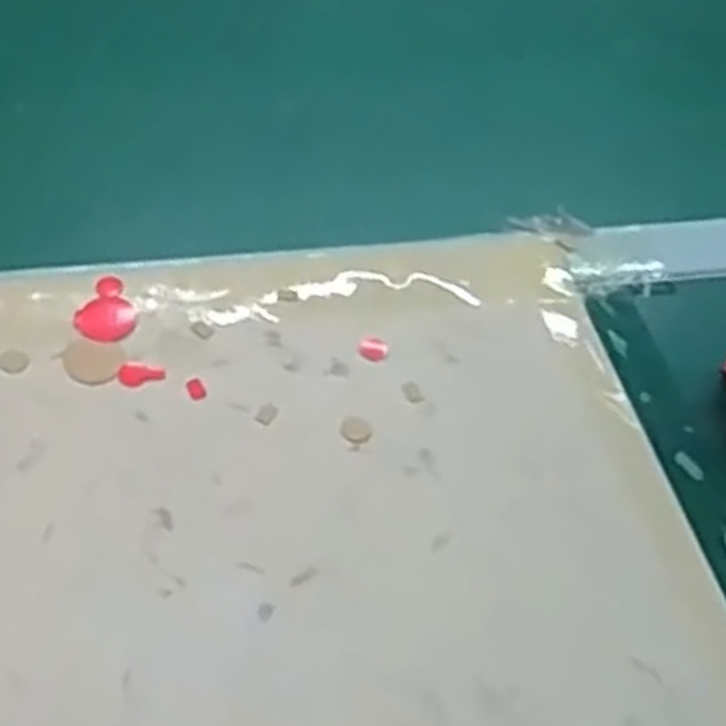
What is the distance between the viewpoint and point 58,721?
39.6 centimetres

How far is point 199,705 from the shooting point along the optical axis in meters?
0.409

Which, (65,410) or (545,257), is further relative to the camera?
(545,257)

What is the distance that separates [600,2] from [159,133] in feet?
1.123

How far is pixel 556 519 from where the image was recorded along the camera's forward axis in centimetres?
48.6

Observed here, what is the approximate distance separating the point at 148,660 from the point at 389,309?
0.222m

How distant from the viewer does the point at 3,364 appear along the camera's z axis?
494 mm

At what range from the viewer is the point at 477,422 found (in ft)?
1.690

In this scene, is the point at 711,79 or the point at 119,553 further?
the point at 711,79

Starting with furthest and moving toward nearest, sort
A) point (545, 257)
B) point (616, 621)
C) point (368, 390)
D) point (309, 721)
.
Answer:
point (545, 257) → point (368, 390) → point (616, 621) → point (309, 721)

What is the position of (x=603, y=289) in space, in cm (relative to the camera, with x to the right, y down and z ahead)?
(12.8, -4.0, 58.2)

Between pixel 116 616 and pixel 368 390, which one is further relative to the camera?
pixel 368 390

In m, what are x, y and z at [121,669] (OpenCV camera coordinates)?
(-0.095, 0.120, 0.412)

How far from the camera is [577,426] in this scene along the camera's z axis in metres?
0.522

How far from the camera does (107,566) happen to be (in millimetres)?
439

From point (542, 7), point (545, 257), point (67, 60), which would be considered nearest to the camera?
point (545, 257)

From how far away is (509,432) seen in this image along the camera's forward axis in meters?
0.515

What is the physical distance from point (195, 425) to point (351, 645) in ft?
0.411

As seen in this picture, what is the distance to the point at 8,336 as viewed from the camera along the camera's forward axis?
19.87 inches

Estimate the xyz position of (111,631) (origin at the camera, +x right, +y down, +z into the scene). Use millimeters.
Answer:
(-101, 107, 421)

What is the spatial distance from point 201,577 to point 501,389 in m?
0.179

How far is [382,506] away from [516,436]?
0.261 feet

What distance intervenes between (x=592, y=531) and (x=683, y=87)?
386 millimetres
